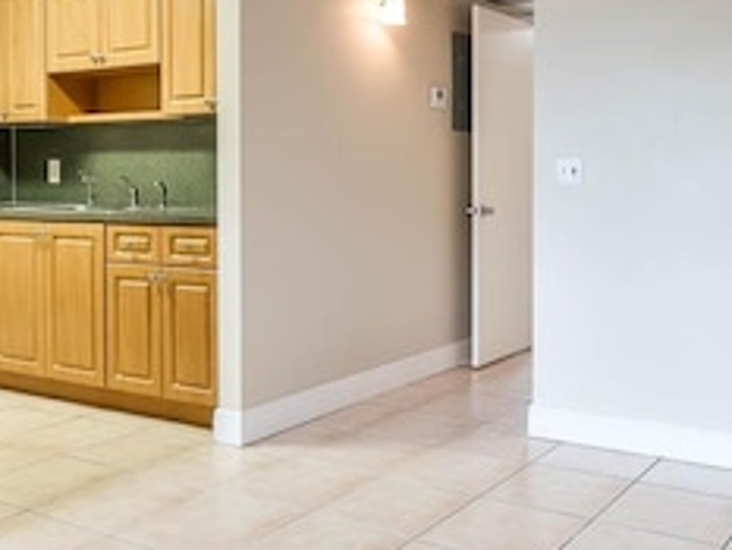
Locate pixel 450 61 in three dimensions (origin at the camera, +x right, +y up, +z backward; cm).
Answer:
(50, 125, -506)

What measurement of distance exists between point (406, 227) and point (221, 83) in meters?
1.39

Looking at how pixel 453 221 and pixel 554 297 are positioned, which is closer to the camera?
pixel 554 297

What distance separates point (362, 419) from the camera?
4296mm

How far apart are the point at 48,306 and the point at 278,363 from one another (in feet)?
4.42

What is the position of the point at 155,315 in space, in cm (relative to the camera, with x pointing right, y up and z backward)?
(-92, -15, -430)

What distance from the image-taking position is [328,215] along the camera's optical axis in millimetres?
4283

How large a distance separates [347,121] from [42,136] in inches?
92.2

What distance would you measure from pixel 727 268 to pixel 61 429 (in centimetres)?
297

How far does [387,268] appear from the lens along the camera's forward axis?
469cm

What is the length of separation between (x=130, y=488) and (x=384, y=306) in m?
1.61

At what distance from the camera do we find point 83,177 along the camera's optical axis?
218 inches

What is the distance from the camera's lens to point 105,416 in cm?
454

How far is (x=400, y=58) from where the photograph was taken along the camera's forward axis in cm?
466

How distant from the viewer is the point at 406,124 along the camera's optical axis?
474 cm

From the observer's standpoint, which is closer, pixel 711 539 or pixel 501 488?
pixel 711 539

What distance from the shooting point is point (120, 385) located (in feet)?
14.7

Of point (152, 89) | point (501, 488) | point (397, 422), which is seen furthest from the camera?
point (152, 89)

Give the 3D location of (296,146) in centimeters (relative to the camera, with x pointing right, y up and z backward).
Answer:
(-30, 60, -407)

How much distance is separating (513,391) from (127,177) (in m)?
2.50

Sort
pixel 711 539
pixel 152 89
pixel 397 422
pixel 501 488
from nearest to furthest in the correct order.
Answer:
pixel 711 539
pixel 501 488
pixel 397 422
pixel 152 89

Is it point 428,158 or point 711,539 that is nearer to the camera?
point 711,539

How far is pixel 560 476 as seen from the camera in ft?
11.4
